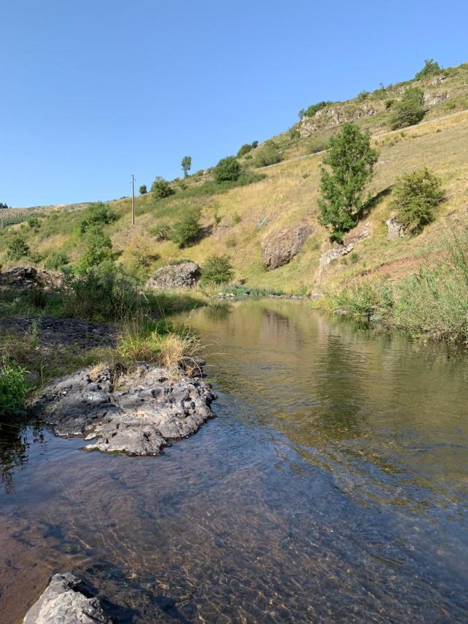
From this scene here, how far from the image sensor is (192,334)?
13.0m

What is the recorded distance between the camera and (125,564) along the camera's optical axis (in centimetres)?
311

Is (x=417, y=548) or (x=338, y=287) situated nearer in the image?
(x=417, y=548)

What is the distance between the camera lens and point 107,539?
3391 mm

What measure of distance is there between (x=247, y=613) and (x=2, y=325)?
8168 millimetres

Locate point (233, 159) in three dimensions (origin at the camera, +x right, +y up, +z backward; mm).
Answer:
(-103, 22699, -65500)

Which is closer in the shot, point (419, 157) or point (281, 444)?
point (281, 444)

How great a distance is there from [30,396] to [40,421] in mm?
581

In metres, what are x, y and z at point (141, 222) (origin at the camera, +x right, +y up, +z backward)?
(-12.56, 12.05, -59.66)

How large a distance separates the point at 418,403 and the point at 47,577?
235 inches

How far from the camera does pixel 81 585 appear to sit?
2.82 meters

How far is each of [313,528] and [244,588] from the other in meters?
0.91

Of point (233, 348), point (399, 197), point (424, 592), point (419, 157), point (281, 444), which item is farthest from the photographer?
point (419, 157)

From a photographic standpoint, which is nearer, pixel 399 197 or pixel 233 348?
pixel 233 348

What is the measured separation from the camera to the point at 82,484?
13.9ft

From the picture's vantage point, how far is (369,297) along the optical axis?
1933 cm

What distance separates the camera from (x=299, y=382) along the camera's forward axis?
8492 millimetres

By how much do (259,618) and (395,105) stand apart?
81753mm

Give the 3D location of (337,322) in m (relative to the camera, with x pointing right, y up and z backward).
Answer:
(4.41, -0.43, -18.81)

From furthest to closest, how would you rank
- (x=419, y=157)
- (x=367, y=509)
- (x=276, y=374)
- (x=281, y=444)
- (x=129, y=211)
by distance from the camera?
(x=129, y=211)
(x=419, y=157)
(x=276, y=374)
(x=281, y=444)
(x=367, y=509)

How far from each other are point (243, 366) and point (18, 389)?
5.12 meters

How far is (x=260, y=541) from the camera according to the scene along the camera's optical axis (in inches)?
135

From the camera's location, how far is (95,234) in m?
56.4
